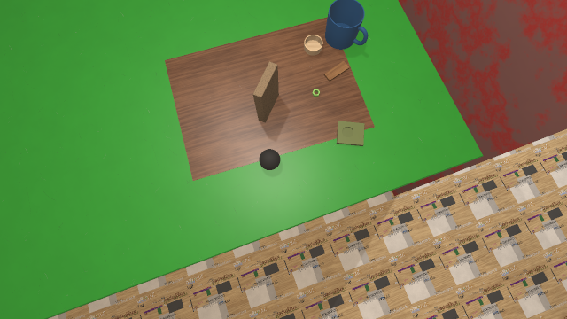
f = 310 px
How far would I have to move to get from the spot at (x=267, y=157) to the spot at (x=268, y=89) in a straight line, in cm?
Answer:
14.1 centimetres
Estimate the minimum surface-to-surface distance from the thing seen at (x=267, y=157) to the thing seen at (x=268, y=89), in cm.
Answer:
7.2 centimetres
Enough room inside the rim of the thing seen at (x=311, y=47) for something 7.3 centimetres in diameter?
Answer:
no
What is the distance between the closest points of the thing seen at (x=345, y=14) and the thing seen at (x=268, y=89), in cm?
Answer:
18.4 centimetres
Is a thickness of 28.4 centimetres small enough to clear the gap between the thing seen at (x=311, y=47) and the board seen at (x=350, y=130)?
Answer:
no
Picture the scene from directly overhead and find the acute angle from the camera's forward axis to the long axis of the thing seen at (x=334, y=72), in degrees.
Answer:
55 deg
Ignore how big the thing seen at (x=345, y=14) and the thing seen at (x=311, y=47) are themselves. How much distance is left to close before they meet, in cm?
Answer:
1.6 centimetres
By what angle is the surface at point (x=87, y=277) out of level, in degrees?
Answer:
0 deg
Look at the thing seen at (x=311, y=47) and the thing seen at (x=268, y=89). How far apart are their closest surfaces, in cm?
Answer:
13.1 centimetres
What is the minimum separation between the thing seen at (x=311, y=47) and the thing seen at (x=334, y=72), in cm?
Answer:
5.4 centimetres
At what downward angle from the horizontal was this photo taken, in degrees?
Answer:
75 deg
